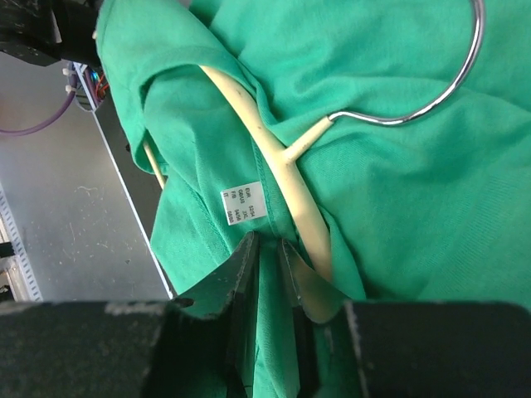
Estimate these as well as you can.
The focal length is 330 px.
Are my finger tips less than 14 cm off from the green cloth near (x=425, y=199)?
Yes
